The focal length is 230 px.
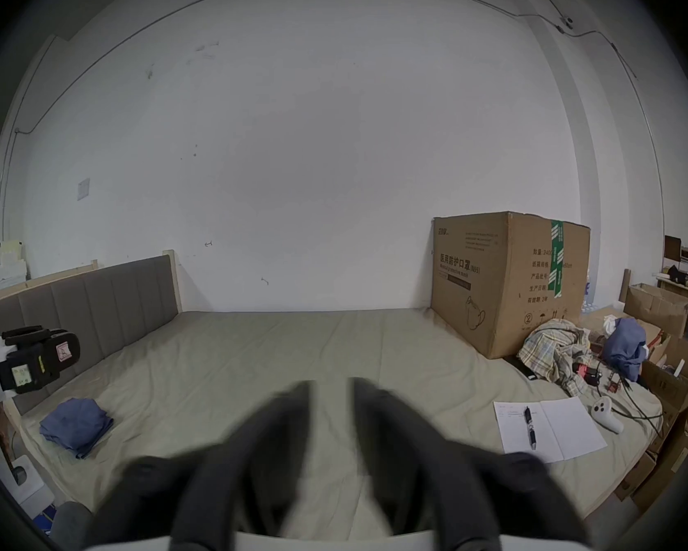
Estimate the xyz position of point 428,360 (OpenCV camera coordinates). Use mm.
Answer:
(279, 277, 705)

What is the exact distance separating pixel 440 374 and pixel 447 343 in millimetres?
219

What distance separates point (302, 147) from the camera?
108.7cm

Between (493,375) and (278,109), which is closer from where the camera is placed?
(493,375)

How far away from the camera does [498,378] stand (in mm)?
555

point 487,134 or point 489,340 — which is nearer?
point 489,340

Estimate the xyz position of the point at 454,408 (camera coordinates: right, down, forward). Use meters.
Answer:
(0.274, 0.322, 0.470)

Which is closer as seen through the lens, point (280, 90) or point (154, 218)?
point (280, 90)

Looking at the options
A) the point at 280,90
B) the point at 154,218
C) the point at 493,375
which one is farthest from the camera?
the point at 154,218

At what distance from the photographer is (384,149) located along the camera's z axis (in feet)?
3.592

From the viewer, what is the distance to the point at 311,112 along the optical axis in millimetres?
1047

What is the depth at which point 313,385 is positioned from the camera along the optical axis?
597mm

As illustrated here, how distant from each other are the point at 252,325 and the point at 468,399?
0.920 metres

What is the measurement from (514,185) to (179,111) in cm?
212.0

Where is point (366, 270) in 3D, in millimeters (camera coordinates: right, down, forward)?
(117, -26, 1216)

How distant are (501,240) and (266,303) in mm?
1139

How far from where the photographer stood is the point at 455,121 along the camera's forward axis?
1.046 m

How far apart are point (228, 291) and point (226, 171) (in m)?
0.677

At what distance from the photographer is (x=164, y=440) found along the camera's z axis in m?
0.320

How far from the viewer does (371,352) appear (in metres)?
0.777

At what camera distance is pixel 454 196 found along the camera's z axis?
113.5cm

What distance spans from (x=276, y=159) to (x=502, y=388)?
53.17 inches

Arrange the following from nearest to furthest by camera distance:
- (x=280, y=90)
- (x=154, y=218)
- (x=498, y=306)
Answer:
(x=498, y=306) < (x=280, y=90) < (x=154, y=218)
